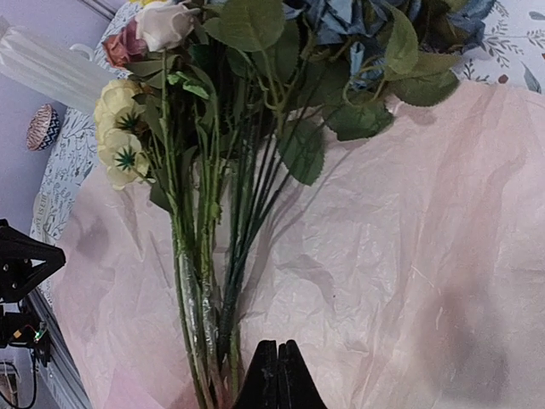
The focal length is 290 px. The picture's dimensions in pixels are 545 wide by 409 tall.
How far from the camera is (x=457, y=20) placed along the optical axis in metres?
0.134

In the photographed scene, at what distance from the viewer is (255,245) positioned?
0.208m

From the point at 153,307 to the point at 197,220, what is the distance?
115 millimetres

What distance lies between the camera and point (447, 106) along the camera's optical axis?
166 mm

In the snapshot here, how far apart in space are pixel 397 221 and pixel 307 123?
0.312 feet

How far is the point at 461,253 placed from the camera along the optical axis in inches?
5.71

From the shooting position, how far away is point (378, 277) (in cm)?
16.7

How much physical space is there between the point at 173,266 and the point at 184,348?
0.244 ft

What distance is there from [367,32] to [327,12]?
28 mm

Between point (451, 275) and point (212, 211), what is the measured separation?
0.521ft

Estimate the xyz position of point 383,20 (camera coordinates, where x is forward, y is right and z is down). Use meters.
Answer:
(0.143, 0.066, -0.111)

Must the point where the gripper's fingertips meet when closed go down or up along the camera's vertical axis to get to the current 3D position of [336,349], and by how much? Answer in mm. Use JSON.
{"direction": "down", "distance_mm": 42}

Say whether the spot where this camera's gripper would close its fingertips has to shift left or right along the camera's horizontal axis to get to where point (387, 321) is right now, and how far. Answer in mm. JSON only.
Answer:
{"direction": "right", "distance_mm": 68}

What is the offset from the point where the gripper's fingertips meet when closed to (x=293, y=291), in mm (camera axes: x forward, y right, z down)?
(96, 12, 7)

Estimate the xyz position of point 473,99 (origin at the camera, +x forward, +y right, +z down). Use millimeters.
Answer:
(157, 137, -71)

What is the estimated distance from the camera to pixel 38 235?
0.465 metres

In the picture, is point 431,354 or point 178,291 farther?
point 178,291

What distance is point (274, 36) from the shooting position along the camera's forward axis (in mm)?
135

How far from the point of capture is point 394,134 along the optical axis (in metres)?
0.181

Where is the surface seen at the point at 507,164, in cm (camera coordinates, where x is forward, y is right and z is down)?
(14.0, 14.6, -2.4)

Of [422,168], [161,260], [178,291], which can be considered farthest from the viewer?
[161,260]

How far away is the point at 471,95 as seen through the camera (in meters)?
0.159

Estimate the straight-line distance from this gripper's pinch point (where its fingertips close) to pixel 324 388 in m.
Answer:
0.104

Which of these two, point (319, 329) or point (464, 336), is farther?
point (319, 329)

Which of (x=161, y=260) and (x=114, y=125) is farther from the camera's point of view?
(x=161, y=260)

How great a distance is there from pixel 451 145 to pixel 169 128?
0.196 meters

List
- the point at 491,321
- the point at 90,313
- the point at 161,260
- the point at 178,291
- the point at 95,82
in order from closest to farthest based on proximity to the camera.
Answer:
the point at 491,321
the point at 178,291
the point at 161,260
the point at 90,313
the point at 95,82
